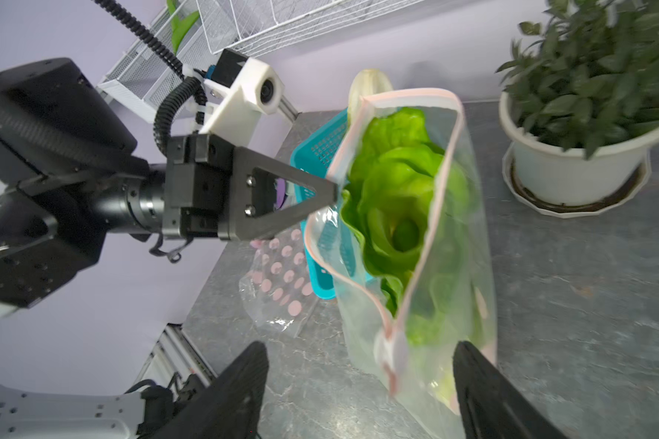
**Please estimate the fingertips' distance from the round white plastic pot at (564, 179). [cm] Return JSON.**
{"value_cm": 33.6}

